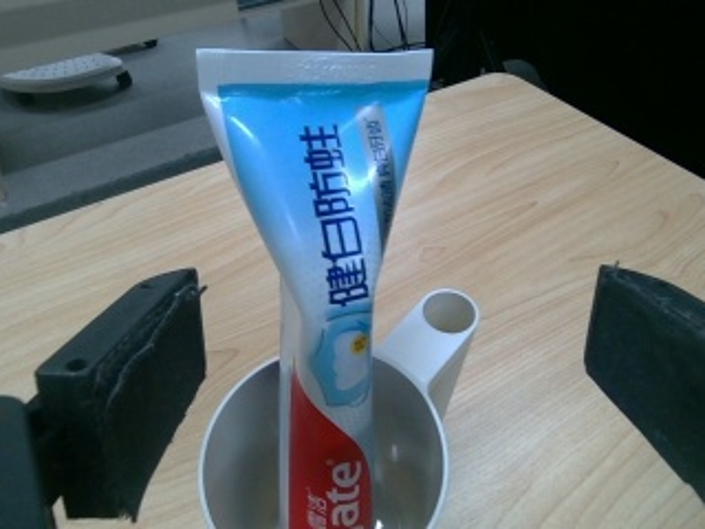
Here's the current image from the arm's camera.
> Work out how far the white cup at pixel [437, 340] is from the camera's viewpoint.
approx. 17.0 centimetres
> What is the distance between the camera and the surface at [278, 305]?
approx. 30.8 centimetres
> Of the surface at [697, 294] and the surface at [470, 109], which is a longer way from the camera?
the surface at [470, 109]
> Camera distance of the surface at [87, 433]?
approx. 6.2 centimetres
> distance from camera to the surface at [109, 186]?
approx. 140.8 centimetres
